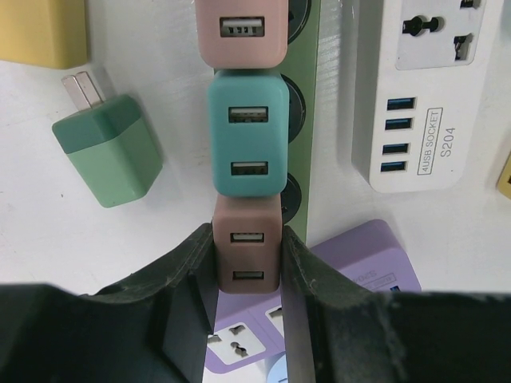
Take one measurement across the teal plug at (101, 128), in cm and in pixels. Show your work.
Real size ≈ 6.4 cm
Endpoints: (71, 75), (140, 197)
Size in the image = √((140 − 71)² + (197 − 75)²) = 140 px
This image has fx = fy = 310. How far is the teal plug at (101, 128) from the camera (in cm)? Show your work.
Distance = focal length × real size / size in the image = 310 × 6.4 / 140 = 14.2 cm
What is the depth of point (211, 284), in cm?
7.8
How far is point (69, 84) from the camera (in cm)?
14.4
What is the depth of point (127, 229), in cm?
20.4
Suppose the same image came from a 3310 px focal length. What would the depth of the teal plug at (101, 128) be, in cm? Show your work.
Distance = focal length × real size / size in the image = 3310 × 6.4 / 140 = 151.3 cm
